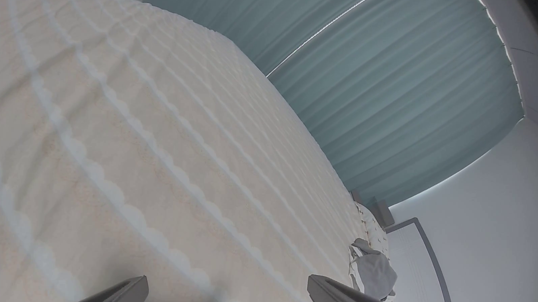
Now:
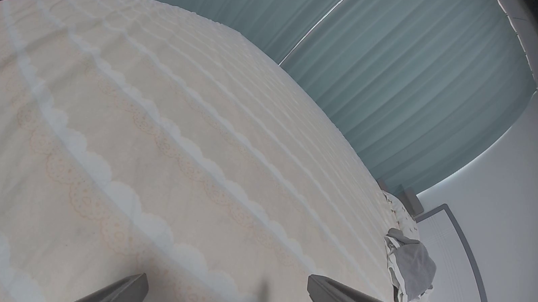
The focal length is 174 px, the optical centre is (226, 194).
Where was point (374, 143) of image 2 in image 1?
[351, 157]
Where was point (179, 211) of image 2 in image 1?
[172, 226]
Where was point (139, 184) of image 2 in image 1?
[144, 206]
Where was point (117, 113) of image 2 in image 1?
[124, 145]
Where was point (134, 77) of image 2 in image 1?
[136, 107]
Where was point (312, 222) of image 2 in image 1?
[274, 234]
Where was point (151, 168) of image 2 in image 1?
[152, 193]
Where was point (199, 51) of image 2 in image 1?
[191, 72]
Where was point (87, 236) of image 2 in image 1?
[110, 244]
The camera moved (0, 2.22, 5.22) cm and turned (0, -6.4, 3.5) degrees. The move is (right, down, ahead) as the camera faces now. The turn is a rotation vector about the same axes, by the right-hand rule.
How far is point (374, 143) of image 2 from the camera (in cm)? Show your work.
Same point in image 1: (351, 157)
Lens distortion: too large to triangulate
Depth by eye ≈ 114.4 cm
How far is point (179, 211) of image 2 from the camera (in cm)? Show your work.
Same point in image 1: (172, 226)
Lens distortion: small
Without the rotation = (172, 226) rotated by (0, 6.4, -3.5) degrees = (195, 228)
Shift in y = 228 − 211 = 17 px
Pixels from centre = 228 − 194 = 34 px
Depth = (focal length × move down − pixels from centre × move ahead) / shift = (174 × 2.22 − 34 × 5.22) / 17 = (386.28 − 177.48) / 17 = 208.8 / 17 = 12.3 cm
